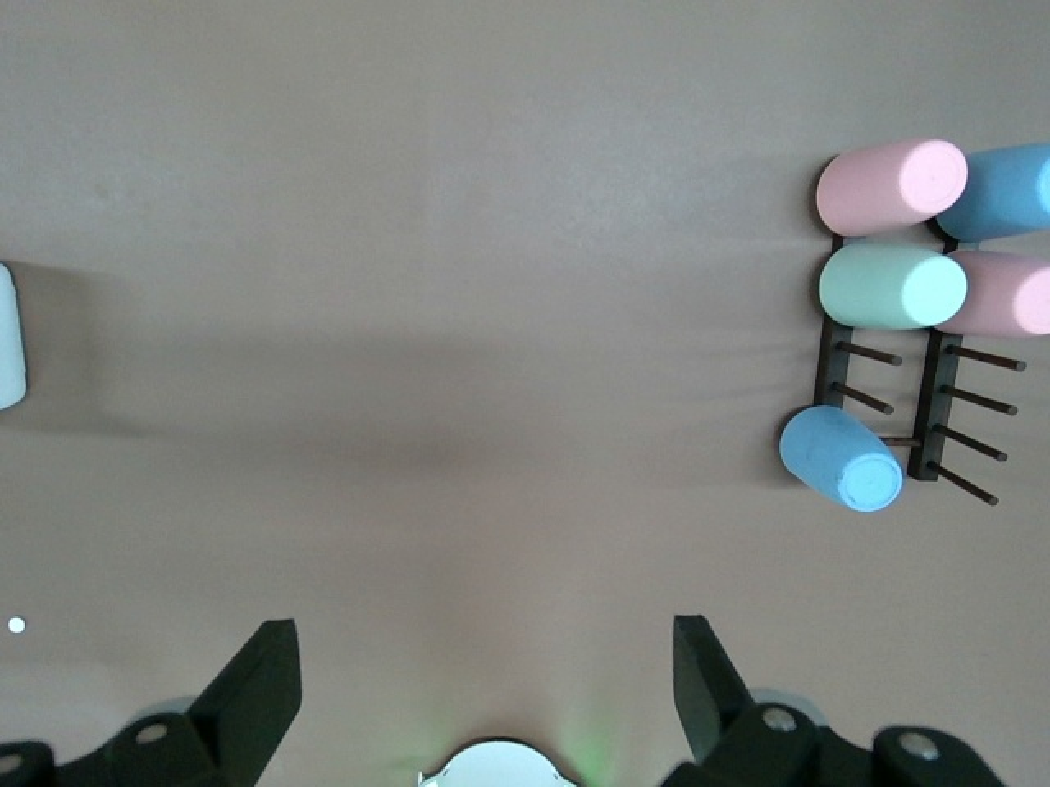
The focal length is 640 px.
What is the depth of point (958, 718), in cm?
71.5
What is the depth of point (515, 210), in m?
0.59
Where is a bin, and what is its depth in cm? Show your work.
Position in the image: (9, 338)
Opposite edges: (13, 277), (13, 405)
Apparent size = 405 − 277 = 128 px
Real size ≈ 12.3 cm
Depth = focal length × real size / apparent size = 640 × 12.3 / 128 = 61.5 cm
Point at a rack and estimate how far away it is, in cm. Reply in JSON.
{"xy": [935, 405], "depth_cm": 61.8}
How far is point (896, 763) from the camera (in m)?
0.09
